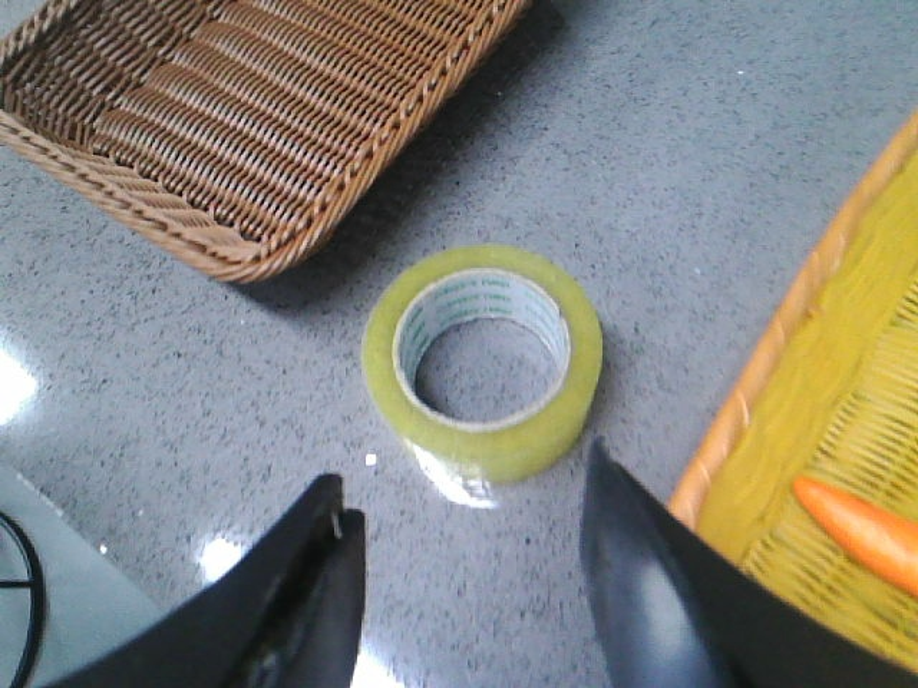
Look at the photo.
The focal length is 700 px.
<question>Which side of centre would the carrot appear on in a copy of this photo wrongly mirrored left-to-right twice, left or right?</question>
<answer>Right</answer>
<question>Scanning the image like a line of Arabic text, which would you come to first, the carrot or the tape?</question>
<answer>The carrot</answer>
